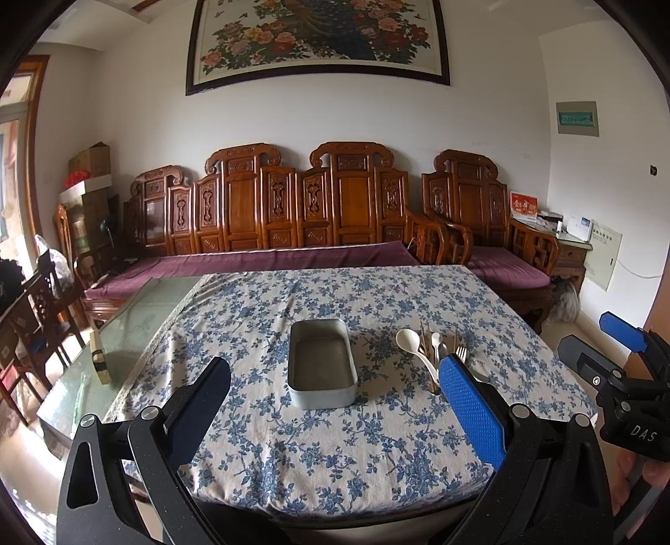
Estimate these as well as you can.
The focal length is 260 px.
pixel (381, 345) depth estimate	573 mm
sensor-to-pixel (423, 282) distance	851 mm
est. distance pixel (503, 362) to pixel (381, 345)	301 mm
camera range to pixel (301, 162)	1483 mm
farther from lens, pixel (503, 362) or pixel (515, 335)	Pixel (515, 335)
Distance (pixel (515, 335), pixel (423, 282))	371 mm
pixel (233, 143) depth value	1397 mm
